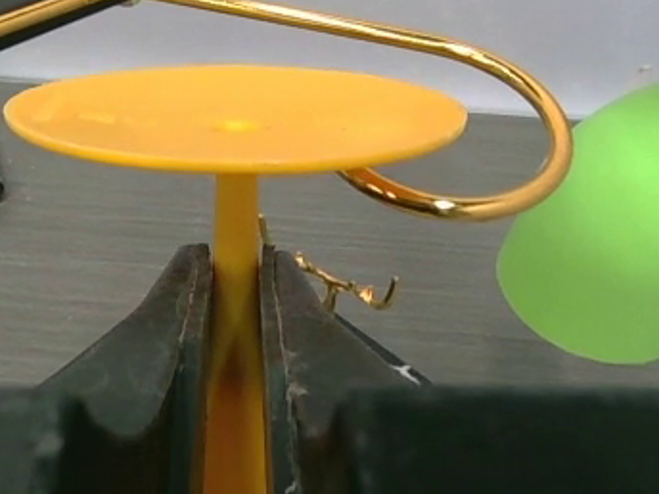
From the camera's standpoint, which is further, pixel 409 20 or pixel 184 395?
pixel 409 20

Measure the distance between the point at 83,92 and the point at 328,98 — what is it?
4.3 centimetres

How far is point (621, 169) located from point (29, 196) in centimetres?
40.5

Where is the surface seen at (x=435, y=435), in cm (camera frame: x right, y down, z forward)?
(0.5, 0.8, 3.5)

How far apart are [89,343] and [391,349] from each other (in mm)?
179

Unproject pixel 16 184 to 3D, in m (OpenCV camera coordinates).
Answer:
(-0.232, -0.045, 0.535)

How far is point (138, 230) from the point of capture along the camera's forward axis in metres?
0.510

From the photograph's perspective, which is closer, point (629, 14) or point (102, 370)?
point (102, 370)

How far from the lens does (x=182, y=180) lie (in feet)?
1.796

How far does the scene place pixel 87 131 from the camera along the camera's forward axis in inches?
4.38

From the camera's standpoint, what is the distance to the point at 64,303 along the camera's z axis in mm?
461

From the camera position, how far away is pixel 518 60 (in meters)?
0.618

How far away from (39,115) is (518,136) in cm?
53.2

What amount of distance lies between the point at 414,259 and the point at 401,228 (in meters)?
0.030

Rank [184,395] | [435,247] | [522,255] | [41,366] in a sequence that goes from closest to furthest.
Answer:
[184,395] → [522,255] → [41,366] → [435,247]

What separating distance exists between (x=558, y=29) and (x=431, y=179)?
0.162 m

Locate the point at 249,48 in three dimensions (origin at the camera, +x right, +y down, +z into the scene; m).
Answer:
(-0.068, -0.168, 0.625)

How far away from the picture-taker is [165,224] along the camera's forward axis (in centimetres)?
51.4

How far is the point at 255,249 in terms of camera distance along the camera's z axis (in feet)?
0.417

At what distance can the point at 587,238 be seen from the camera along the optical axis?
300 mm

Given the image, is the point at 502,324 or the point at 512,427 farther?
the point at 502,324

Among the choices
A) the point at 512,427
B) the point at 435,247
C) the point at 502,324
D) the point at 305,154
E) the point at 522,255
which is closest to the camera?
the point at 512,427

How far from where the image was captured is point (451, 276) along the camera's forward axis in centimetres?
49.6
